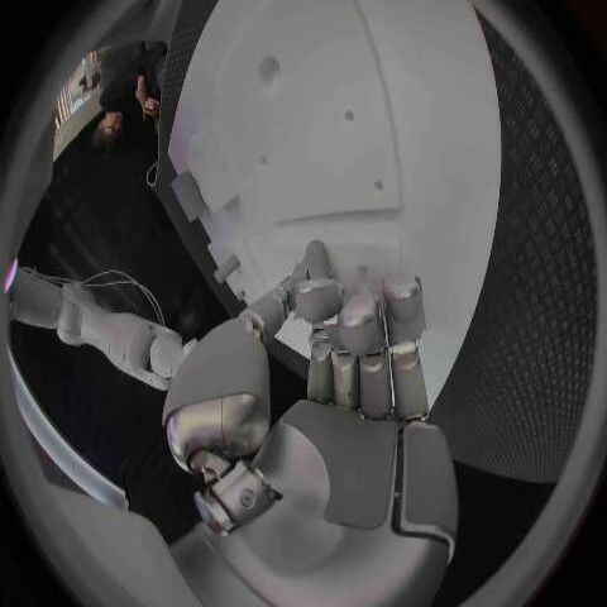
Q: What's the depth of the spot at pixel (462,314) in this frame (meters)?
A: That's 0.086 meters.
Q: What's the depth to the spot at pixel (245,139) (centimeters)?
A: About 10.9 centimeters.
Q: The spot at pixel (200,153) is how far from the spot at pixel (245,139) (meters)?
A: The distance is about 0.057 meters.
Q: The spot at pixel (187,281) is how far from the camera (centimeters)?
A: Around 71.2 centimeters.
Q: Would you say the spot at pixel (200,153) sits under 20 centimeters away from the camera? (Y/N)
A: Y.
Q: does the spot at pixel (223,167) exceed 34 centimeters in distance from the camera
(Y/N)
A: N.
